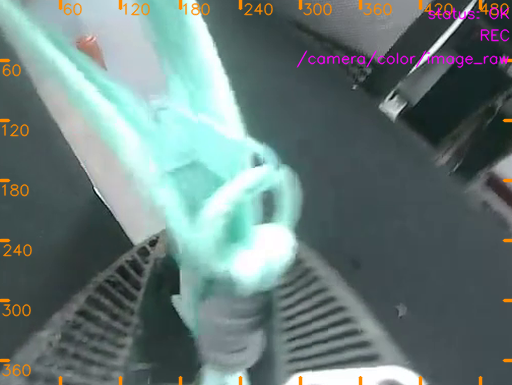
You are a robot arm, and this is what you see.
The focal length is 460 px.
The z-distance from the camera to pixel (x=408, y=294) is 36.5 cm.
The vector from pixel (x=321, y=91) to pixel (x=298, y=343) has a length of 39.3 cm.
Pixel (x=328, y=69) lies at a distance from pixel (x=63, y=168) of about 30.2 cm.
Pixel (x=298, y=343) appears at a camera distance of 9.2 cm.
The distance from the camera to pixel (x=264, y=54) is 45.6 cm.
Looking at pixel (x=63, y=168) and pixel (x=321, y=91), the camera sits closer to pixel (x=63, y=168).
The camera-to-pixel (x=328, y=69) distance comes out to 48.5 cm.
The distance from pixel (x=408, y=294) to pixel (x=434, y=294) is 2.6 cm.
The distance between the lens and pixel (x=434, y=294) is 37.7 cm.
